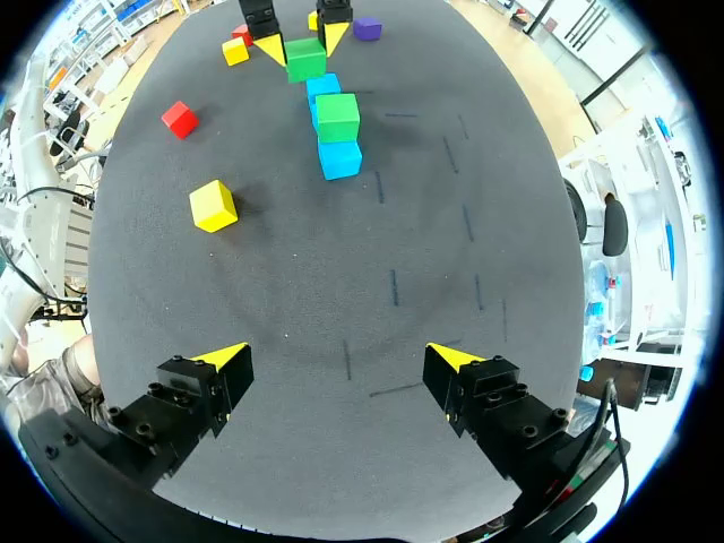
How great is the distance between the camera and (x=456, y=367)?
0.253ft

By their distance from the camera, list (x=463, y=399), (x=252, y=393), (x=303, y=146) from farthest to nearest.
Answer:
(x=303, y=146), (x=252, y=393), (x=463, y=399)

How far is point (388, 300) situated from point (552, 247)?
221mm

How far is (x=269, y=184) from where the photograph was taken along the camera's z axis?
0.199 metres

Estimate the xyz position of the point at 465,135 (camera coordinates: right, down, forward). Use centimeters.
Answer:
(13.3, -14.5, 21.7)

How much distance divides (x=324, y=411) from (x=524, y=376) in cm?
22.1

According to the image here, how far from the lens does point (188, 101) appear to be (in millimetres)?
206

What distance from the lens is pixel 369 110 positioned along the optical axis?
213 mm

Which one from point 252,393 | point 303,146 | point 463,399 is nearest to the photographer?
point 463,399

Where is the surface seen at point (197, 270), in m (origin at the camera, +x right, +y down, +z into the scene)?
(-0.136, 0.007, 0.187)

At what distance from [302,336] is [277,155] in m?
0.165

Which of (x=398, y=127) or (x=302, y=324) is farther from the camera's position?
(x=398, y=127)

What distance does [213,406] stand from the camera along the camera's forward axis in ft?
0.202

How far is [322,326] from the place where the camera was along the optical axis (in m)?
0.189

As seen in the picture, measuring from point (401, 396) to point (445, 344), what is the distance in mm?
61

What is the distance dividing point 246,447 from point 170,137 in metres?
0.357

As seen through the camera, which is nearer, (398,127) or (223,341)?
(223,341)

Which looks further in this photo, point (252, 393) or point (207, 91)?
point (207, 91)

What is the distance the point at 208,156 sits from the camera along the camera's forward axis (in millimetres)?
199

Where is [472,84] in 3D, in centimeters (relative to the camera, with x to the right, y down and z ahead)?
(17.6, -25.3, 23.0)

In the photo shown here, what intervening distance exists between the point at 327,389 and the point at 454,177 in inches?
9.06

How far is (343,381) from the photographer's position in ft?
0.605

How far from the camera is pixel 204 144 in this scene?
200mm
